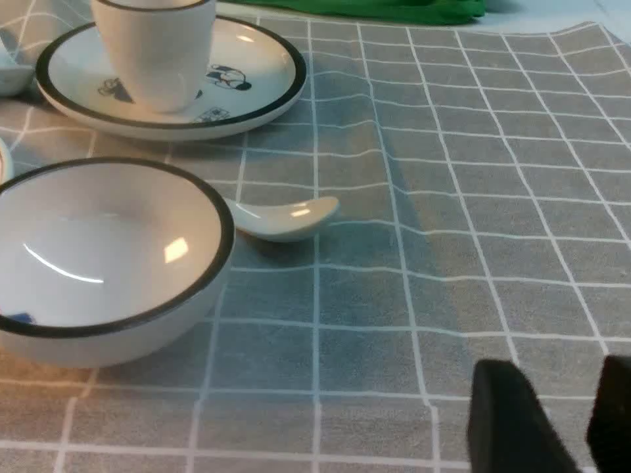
Q1. Tell me how far into the scene the spot at pixel (435, 135) sits, measured from the camera.
A1. I'd say 17.5 inches.

Q2. Find the real distance, not the image one, between the spot at pixel (213, 325) and the spot at pixel (435, 135).
A2. Somewhere around 9.5 inches.

Q3. How far off is the spot at pixel (325, 295) from whoever took this picture?
A3. Its depth is about 12.1 inches.

